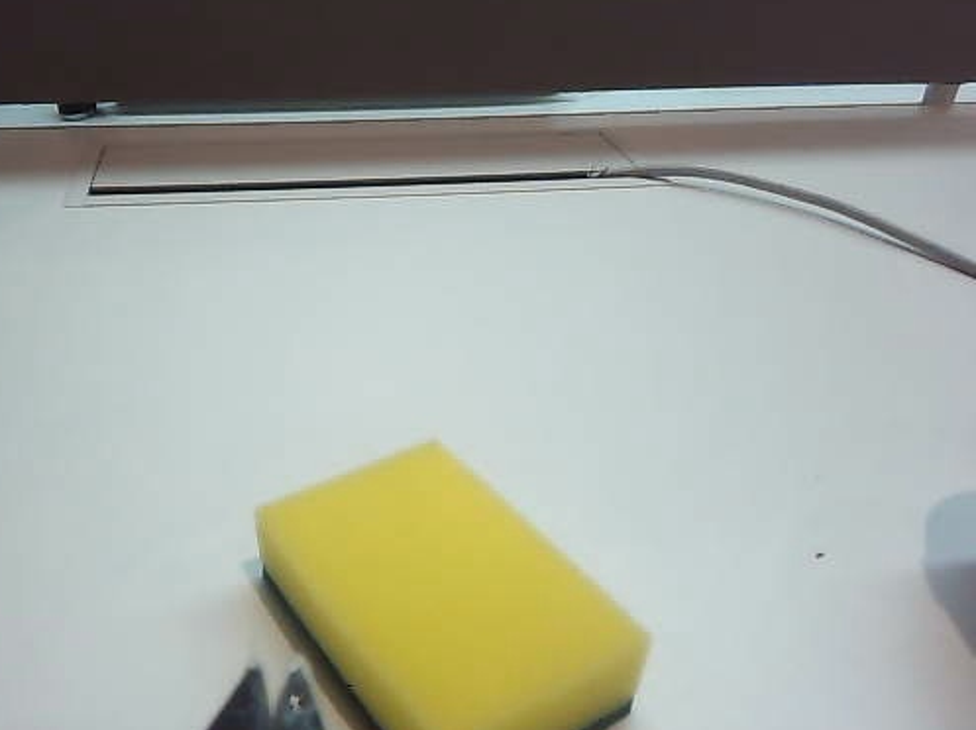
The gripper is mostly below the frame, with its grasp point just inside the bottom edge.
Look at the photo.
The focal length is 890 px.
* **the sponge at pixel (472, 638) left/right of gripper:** right
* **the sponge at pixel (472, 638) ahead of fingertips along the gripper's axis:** 110 mm
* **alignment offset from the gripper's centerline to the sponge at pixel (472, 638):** right 37 mm, down 107 mm
